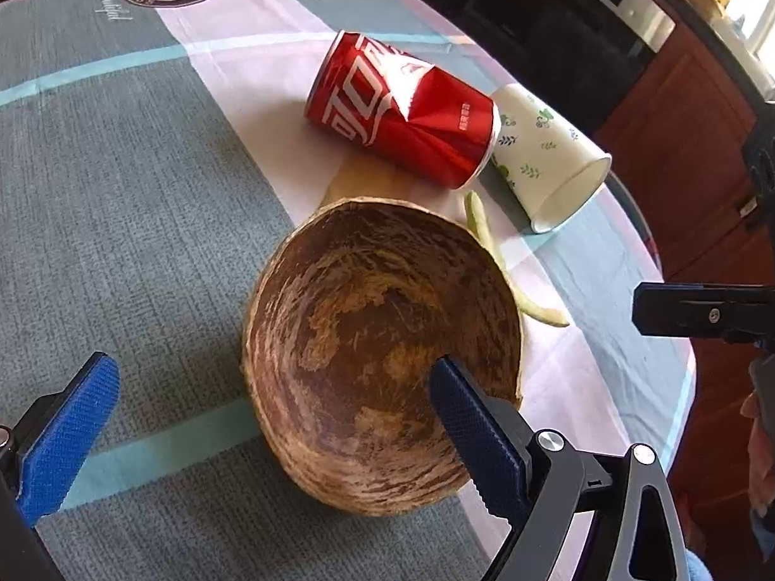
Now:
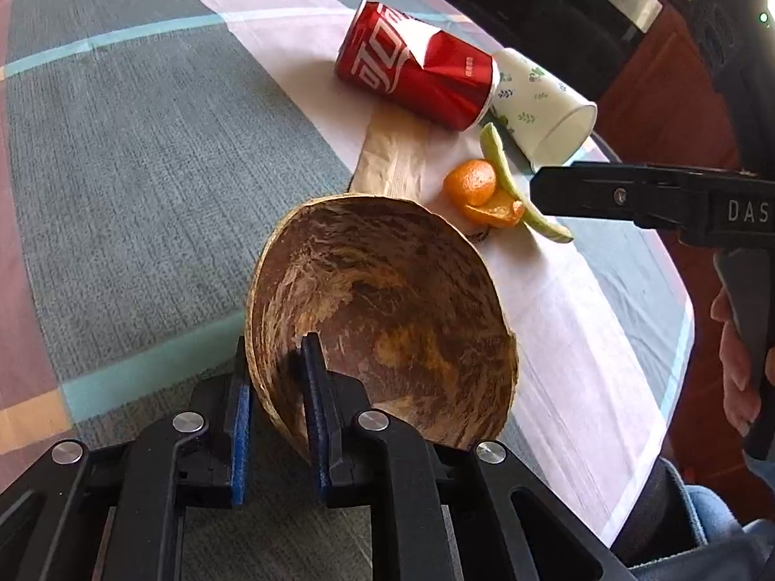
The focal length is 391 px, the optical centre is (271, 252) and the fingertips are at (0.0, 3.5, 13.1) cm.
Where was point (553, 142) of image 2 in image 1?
[561, 199]
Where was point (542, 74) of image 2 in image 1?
[551, 117]
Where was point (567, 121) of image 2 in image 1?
[578, 177]
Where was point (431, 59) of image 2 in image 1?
[418, 108]
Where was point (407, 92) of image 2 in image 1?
[387, 145]
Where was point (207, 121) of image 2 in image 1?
[149, 187]
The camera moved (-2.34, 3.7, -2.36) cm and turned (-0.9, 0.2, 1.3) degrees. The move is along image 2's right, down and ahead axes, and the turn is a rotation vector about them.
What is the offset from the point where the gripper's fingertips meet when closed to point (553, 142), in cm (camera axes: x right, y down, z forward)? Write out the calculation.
Same point in image 1: (561, 199)
Lens distortion: too large to triangulate
Depth by eye ≈ 21.0 cm
Right of the camera ≈ 19.4 cm
Down from the camera ≈ -7.6 cm
From the fingertips = (right, down, depth) - fingertips = (19.4, -7.6, 21.0) - (0.0, 3.5, 13.1) = (19.4, -11.1, 7.9) cm
If I closed now, would that point be between the fingertips? no
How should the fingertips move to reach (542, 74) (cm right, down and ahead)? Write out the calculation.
Same point in image 1: (551, 117)
Lens distortion: too large to triangulate
Depth by eye ≈ 20.2 cm
Right of the camera ≈ 18.8 cm
Down from the camera ≈ -12.4 cm
From the fingertips = (right, down, depth) - fingertips = (18.8, -12.4, 20.2) - (0.0, 3.5, 13.1) = (18.8, -15.9, 7.1) cm
If I closed now, would that point be between the fingertips? no
